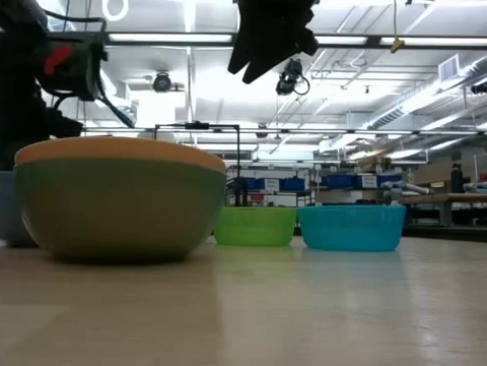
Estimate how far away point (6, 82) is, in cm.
37.9
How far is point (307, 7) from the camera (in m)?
0.37
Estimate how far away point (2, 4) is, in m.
0.37
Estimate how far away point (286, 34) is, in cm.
41.2
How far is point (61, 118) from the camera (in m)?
0.43
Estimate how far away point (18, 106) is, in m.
0.39
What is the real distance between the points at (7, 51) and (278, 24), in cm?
30.0
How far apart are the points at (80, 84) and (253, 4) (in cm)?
21.3
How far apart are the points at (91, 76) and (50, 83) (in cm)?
4.9
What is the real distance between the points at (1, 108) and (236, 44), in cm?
28.4
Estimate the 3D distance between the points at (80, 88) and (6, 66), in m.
0.08
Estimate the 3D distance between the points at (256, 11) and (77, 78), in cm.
21.2
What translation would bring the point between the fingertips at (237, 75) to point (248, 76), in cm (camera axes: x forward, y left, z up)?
1.1, -1.4, 0.2
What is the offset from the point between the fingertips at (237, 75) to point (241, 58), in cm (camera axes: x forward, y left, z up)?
-3.1, -0.1, 1.0
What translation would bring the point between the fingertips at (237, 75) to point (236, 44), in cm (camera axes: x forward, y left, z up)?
-3.0, 0.5, 2.7
